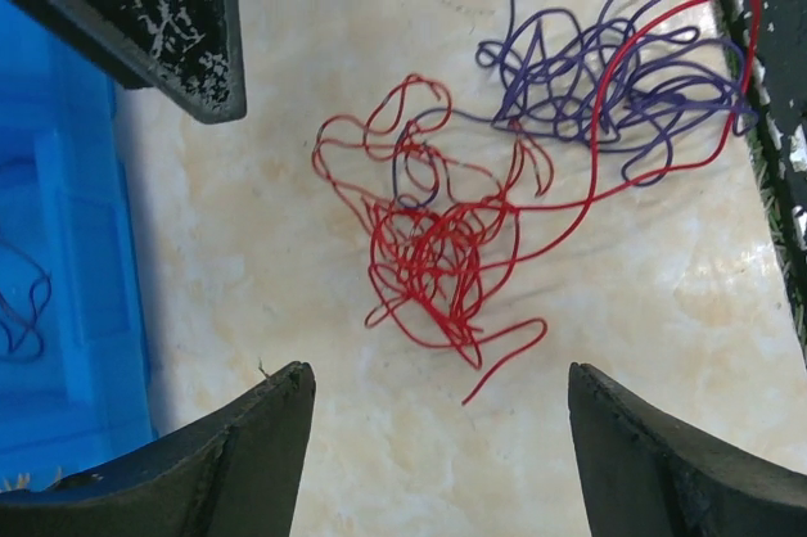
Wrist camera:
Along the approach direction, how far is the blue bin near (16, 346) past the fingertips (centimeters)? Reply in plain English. The gripper's remaining advance to be level with the blue bin near (16, 346) is 11.9 cm.
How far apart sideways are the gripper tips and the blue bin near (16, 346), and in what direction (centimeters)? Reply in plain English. In the left-right direction, the blue bin near (16, 346) is displaced from the claw by 26.2 cm to the left.
